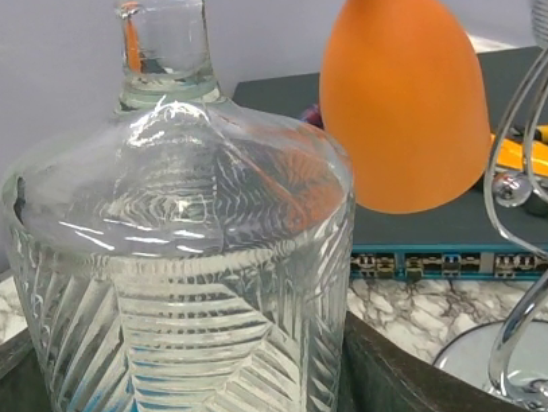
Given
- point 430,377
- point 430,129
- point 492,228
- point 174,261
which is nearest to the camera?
point 174,261

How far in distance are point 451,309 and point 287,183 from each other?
1.275ft

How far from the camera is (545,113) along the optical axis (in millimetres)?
516

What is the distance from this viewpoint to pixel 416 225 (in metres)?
0.453

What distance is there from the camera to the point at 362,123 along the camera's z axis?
0.257 metres

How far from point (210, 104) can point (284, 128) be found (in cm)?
1.4

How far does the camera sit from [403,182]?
0.275m

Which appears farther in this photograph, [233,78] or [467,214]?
[233,78]

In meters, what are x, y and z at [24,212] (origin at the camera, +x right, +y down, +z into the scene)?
(-0.040, 0.001, 0.083)

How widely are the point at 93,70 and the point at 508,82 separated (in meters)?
0.440

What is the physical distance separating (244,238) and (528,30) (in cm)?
71.7

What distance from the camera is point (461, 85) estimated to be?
0.253 metres

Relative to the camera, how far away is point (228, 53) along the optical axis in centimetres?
68.1

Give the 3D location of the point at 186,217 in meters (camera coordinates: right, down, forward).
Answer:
(-0.013, 0.002, 0.077)

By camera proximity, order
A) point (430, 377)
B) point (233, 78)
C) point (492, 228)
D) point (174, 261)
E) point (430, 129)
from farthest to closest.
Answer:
point (233, 78) > point (492, 228) > point (430, 129) > point (430, 377) > point (174, 261)

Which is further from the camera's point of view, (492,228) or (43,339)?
(492,228)

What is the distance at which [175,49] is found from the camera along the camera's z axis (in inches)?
3.39

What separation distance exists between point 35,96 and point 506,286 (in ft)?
1.662

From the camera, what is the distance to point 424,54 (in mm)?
239

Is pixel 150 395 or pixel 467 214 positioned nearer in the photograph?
pixel 150 395

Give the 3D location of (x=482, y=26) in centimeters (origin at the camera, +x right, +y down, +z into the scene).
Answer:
(27.2, -23.4, 73.9)

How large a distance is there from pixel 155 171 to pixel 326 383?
0.054 m

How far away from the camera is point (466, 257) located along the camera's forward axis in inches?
17.13
